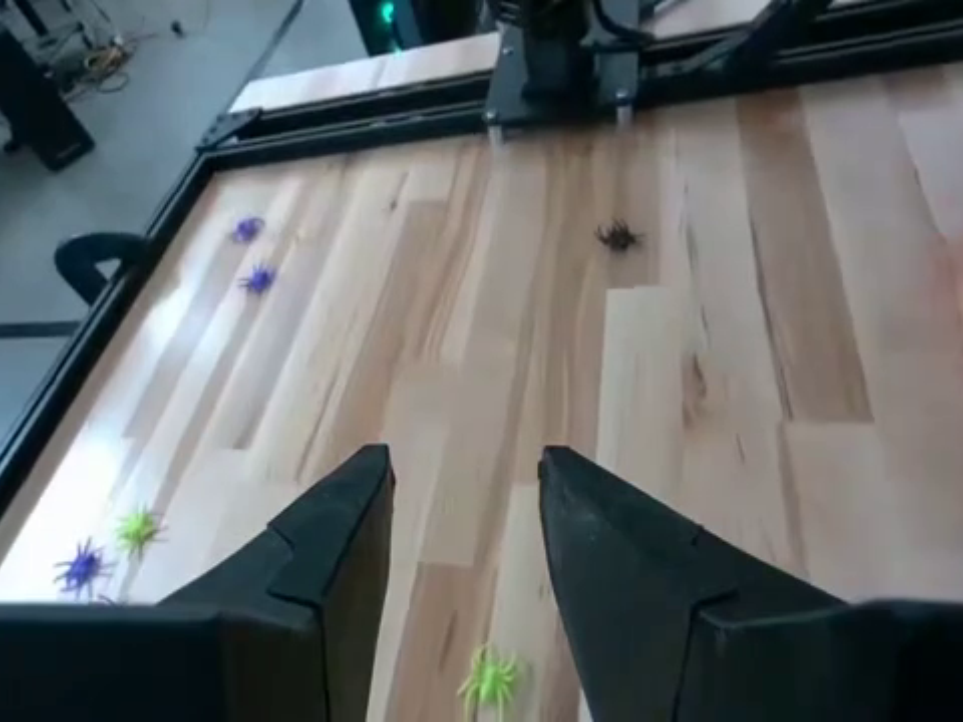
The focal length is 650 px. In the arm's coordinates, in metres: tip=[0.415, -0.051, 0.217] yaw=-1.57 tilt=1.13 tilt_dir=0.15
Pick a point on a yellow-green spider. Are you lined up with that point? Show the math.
Yellow-green spider: at (490, 678)
Spot straight below the gripper: below the image
Offset right in the image ≈ -0.044 m
Offset up in the image ≈ 0.040 m
Image right, in the arm's axes = (cos(yaw), sin(yaw)) = (cos(-1.57), sin(-1.57)) = (0.001, -1.000)
Image up, in the arm's axes = (-sin(yaw), cos(yaw)) = (1.000, 0.001)
Move = offset right · image right + offset up · image up = -0.044 · (0.001, -1.000) + 0.040 · (1.000, 0.001) = (0.040, 0.044) m
Target = tip + move = (0.415, -0.051) + (0.040, 0.044) = (0.455, -0.007) m
Length of the move = √(0.040² + 0.044²) = 0.059 m
Lined up (within 0.02 m)? 0.059 ≥ 0.02, so no
